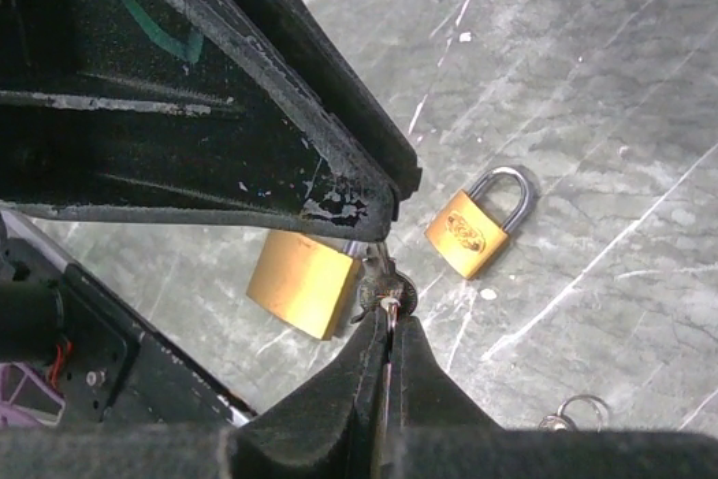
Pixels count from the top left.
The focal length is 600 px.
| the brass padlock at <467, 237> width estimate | 3.5 centimetres. |
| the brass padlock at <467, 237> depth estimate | 30.0 centimetres. |
